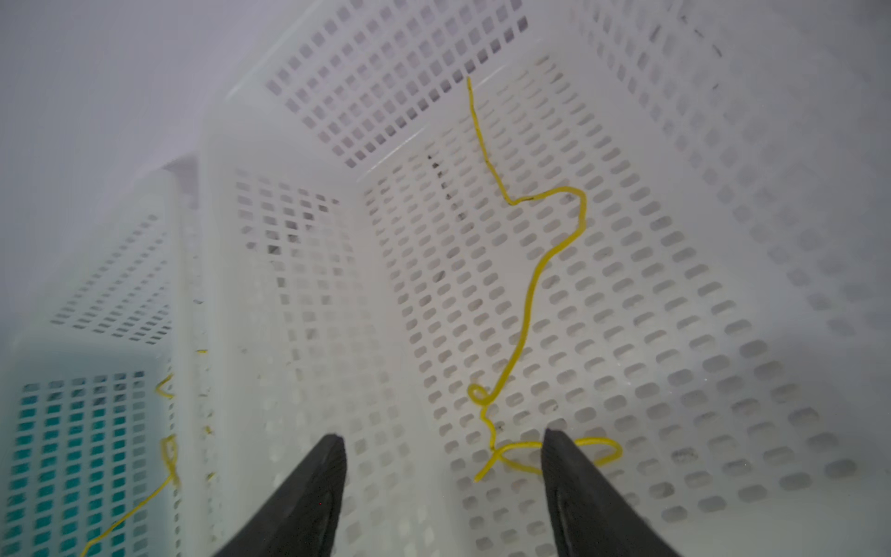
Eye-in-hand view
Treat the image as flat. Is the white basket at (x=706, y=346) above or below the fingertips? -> above
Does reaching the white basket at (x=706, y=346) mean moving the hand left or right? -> right
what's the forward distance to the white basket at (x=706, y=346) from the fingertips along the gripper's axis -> 5.4 cm
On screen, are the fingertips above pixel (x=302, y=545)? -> yes
